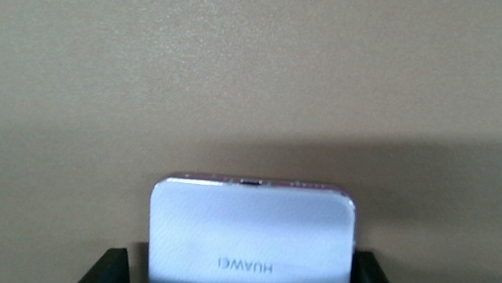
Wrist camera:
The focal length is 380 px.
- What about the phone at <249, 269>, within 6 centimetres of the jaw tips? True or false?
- True
